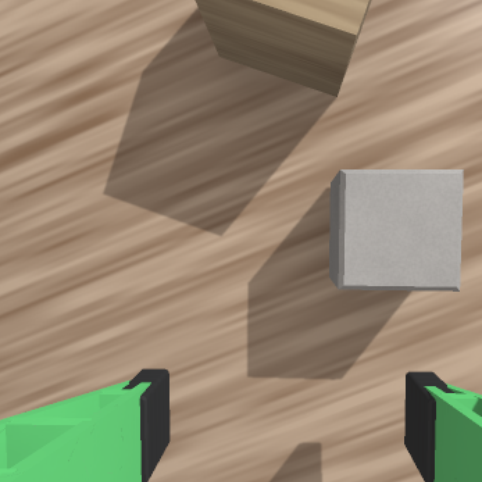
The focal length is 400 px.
Projected onto the approach axis, the distance from the fingertips to point (231, 97) comes to 3.2cm.
The left/right gap between the gripper fingers and point (70, 21) measures 7.2cm left.
The side-to-side move that centers the gripper on the cube at (396, 229) is 2.7cm right.
The three-part move needed to put the fingertips on point (197, 277) is 3.0cm left, 3.0cm up and 3.1cm forward.
